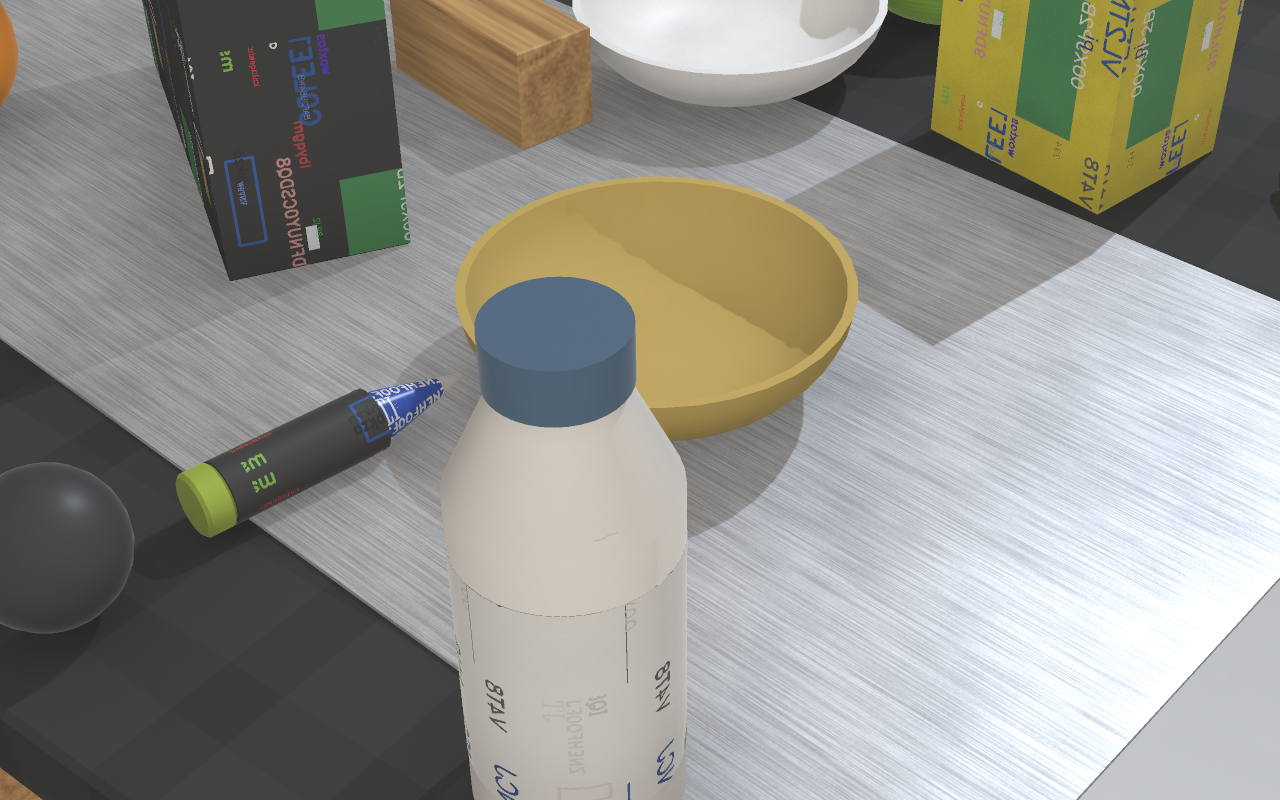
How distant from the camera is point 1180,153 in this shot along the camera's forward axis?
2.029ft

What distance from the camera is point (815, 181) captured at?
61.9 centimetres

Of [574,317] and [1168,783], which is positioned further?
[1168,783]

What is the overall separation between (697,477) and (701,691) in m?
0.079

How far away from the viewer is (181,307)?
22.30 inches

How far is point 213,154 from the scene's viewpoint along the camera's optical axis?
1.799 feet

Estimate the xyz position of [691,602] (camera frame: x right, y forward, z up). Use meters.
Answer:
(0.013, 0.462, -0.052)

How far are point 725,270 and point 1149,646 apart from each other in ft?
0.590

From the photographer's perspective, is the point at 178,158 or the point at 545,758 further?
the point at 178,158

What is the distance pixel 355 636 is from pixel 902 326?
198mm

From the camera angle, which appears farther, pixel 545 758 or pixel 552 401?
pixel 545 758

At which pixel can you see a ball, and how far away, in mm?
[60,547], 433 mm

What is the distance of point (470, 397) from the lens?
1.735 ft

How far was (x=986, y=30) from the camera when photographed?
0.606m

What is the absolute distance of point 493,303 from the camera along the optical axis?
1.123 ft

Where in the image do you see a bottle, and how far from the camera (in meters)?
(567, 557), 0.342 meters

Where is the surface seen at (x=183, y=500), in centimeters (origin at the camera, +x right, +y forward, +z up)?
(-12.1, 48.2, -2.7)

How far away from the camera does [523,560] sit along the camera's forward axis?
343 millimetres

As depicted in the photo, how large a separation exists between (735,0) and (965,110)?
4.81 inches
